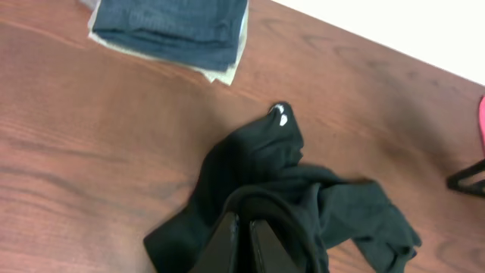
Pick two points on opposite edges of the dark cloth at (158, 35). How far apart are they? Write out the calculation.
True size ≈ 24.6 cm
Edge pixels: (98, 35), (239, 35)
Apparent size = 239 - 98 = 141 px
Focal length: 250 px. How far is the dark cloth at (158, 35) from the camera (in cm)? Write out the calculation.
Depth = focal length × true size / apparent size = 250 × 24.6 / 141 = 43.6 cm
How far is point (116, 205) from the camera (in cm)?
35.6
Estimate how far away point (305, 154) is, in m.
0.484
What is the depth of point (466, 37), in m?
0.654
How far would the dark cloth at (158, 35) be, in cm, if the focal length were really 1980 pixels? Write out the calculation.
Depth = focal length × true size / apparent size = 1980 × 24.6 / 141 = 345.4 cm
